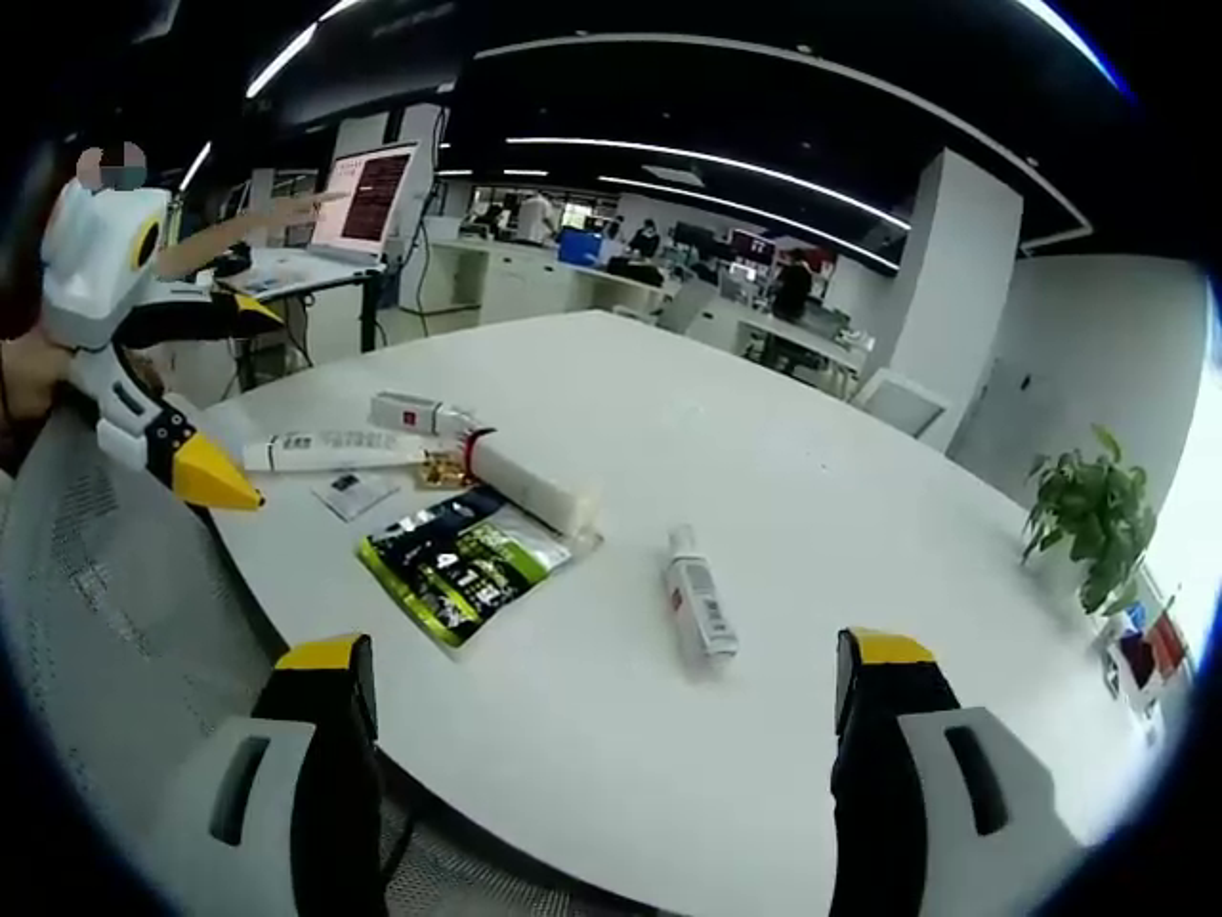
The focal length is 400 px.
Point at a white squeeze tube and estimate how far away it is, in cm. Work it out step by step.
Pixel: (499, 459)
Edge pixels: (518, 505), (545, 464)
Apparent size = sqrt((545 - 518)**2 + (505 - 464)**2) = 49 px
Real size ~ 4.2 cm
Distance from the camera = focal length * real size / apparent size = 400 * 4.2 / 49 = 34.3 cm
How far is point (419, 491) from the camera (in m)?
0.325
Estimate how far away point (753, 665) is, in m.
0.243
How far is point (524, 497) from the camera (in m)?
0.328
